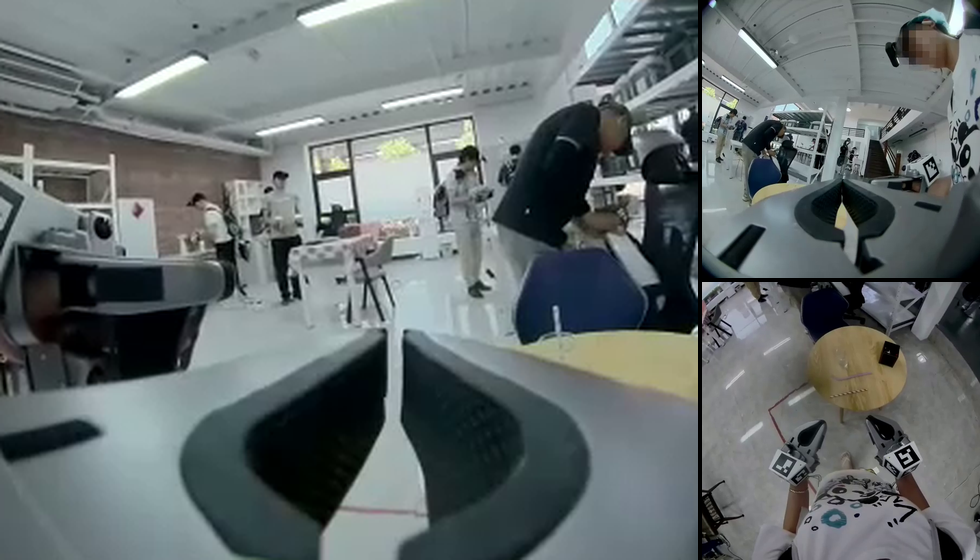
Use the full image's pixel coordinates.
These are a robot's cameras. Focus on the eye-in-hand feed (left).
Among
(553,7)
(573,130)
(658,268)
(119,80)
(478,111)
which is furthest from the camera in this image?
(478,111)

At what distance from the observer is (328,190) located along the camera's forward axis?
4904 millimetres

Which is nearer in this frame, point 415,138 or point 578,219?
point 578,219

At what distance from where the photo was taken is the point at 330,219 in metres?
4.962

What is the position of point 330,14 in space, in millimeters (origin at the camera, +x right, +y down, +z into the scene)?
(-191, -1896, 1866)

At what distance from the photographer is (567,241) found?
3.938 feet

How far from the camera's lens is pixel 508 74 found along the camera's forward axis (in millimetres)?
3707

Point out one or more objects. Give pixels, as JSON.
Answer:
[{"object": "thin straw", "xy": [558, 324]}]

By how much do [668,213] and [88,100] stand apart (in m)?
5.444

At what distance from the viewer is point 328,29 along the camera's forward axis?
2.614m

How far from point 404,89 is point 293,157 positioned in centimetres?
205.0

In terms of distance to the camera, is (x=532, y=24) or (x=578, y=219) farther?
(x=532, y=24)

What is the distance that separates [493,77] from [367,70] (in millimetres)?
1875

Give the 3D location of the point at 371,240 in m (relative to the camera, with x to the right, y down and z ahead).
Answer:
(0.235, -0.412, 3.441)

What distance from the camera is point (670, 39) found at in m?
0.828

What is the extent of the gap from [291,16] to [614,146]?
266.7cm

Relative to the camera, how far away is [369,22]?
2.536 m

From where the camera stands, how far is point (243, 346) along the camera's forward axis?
3277 mm
